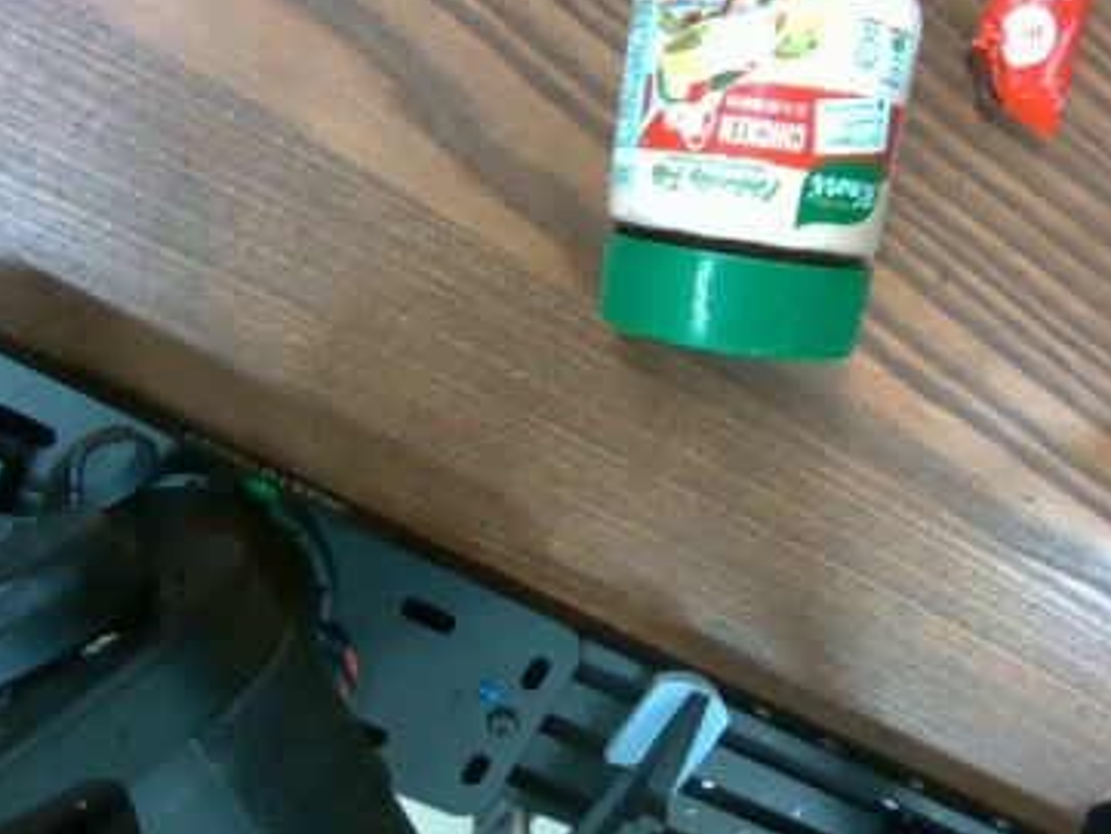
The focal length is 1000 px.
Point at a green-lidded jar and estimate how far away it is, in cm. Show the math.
Position in the image: (774, 35)
Opposite edges: (615, 132), (890, 171)
Apparent span = √((890 - 615)² + (171 - 132)²) = 278 px
True span ≈ 6.3 cm
Distance = focal length · true span / apparent span = 1000 · 6.3 / 278 = 22.7 cm
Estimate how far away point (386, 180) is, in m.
0.26
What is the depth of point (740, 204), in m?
0.22
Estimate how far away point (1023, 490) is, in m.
0.32
